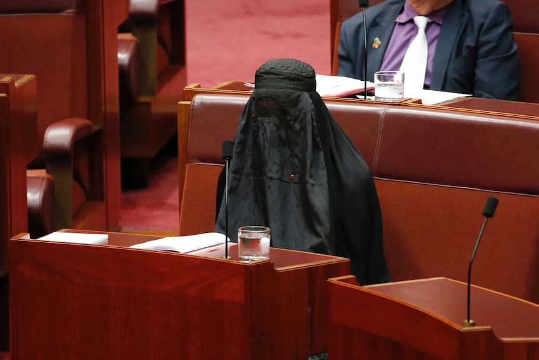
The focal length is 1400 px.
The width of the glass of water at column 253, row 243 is 0.09 metres.
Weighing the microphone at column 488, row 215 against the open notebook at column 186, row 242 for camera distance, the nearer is the microphone.
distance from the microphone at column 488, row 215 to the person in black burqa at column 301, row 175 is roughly 0.93 metres
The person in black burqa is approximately 0.45 metres in width.
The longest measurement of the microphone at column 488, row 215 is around 0.31 metres.
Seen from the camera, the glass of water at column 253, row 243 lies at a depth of 3.64 metres.
